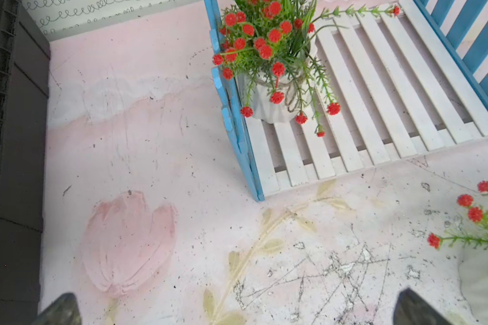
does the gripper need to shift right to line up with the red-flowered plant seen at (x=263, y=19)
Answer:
yes
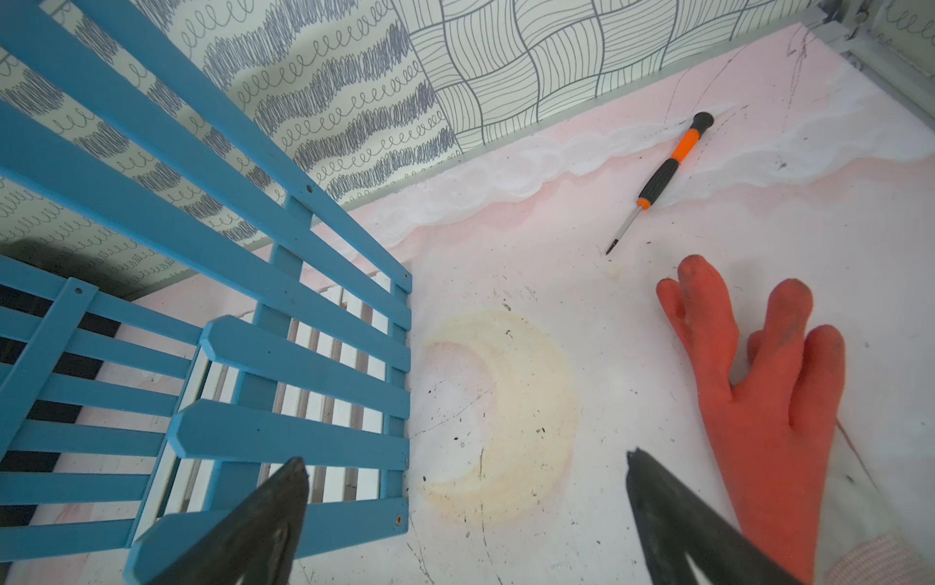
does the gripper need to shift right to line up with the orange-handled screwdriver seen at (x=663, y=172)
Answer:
yes
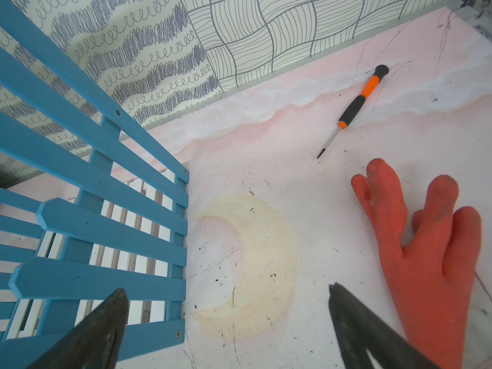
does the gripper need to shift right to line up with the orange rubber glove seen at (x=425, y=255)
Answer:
yes
